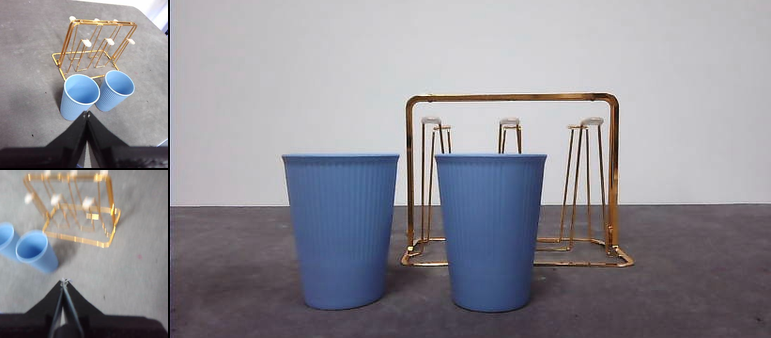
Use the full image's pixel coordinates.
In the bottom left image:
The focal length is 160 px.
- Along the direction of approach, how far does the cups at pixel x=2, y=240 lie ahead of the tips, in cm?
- around 34 cm
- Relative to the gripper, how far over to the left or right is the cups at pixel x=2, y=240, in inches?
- 7 in to the left
